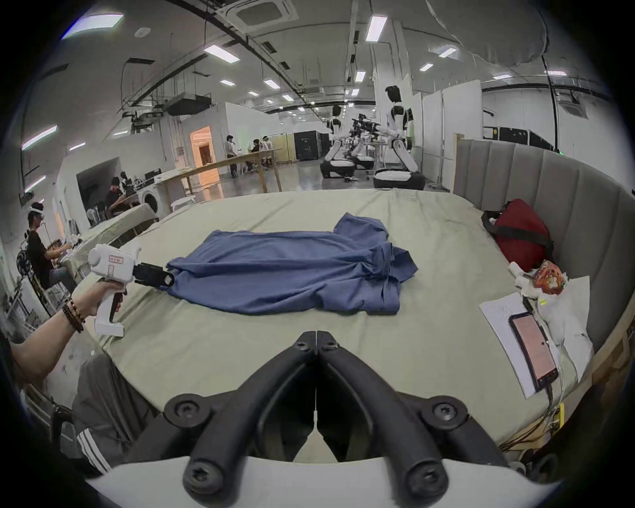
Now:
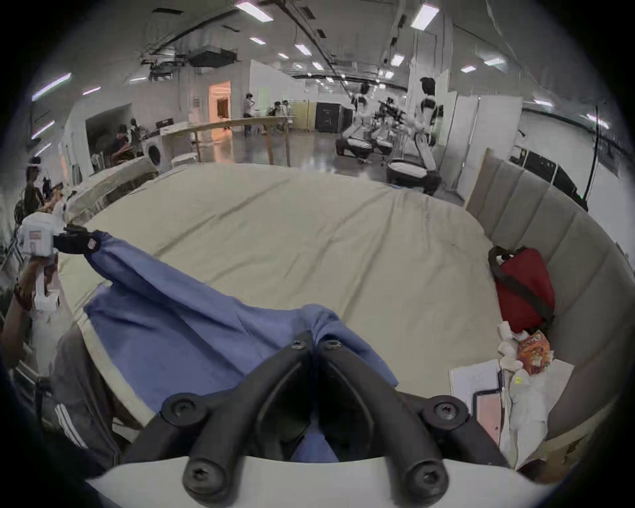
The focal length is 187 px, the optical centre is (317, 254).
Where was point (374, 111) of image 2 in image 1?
[349, 129]
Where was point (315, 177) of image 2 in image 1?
[315, 194]
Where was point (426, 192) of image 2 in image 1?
[414, 189]
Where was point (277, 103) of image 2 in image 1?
[256, 141]
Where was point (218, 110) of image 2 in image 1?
[202, 156]
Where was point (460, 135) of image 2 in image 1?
[433, 132]
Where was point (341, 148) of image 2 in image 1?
[326, 171]
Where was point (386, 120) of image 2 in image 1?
[362, 136]
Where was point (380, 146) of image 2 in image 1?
[362, 161]
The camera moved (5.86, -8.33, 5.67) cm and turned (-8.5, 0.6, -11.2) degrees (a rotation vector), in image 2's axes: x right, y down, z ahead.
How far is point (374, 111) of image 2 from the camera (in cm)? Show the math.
In image 1: (349, 129)
Lens distortion: too large to triangulate
Depth by eye ≈ 270.2 cm
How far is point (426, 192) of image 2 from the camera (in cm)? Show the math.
In image 1: (414, 189)
Lens distortion: too large to triangulate
Depth by eye ≈ 200.8 cm
